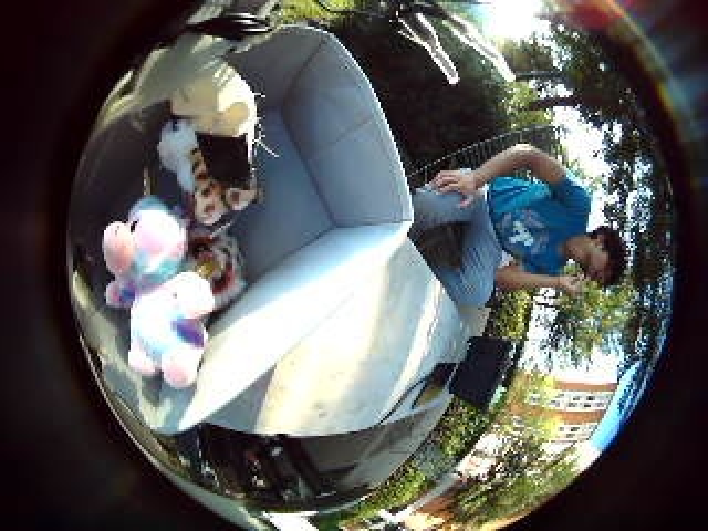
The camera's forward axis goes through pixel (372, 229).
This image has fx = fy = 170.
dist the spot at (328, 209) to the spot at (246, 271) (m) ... 0.14
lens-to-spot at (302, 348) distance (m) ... 0.25
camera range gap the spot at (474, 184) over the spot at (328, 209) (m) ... 0.24
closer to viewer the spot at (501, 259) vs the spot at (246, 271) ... spot at (246, 271)
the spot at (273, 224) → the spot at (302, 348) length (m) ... 0.21
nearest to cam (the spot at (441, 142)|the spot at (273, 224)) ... spot at (273, 224)
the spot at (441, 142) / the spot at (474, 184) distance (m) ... 0.89
